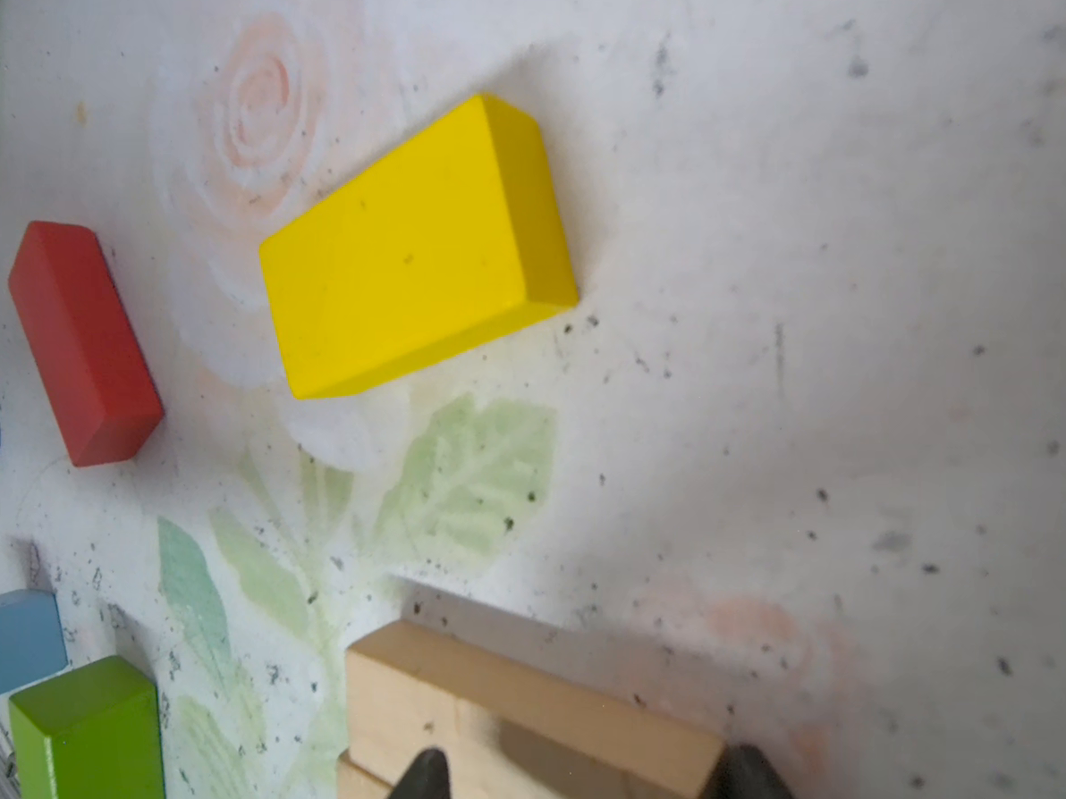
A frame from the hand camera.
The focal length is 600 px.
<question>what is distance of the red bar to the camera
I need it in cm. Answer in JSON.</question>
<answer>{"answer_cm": 16.4}</answer>
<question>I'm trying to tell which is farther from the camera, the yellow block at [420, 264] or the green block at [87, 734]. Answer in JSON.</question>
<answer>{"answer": "green block"}</answer>
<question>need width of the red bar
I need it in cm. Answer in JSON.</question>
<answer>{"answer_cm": 3.0}</answer>
